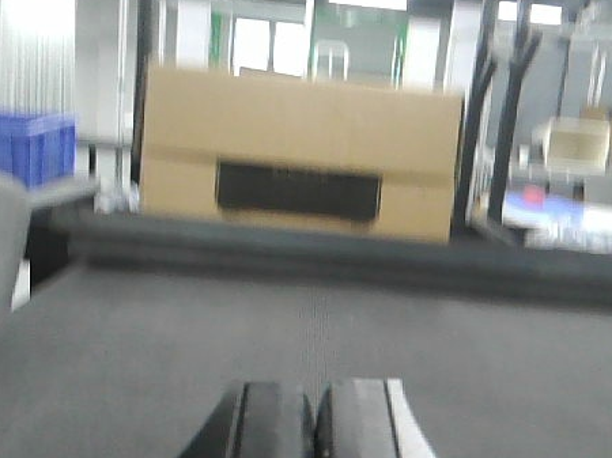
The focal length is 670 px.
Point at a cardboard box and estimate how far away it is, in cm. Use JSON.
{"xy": [253, 148], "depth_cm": 95.8}
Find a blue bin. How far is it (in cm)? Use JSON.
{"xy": [33, 148], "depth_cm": 153.8}
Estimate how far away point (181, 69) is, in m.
0.987
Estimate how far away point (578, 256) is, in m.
0.960
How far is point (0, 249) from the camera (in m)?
1.158
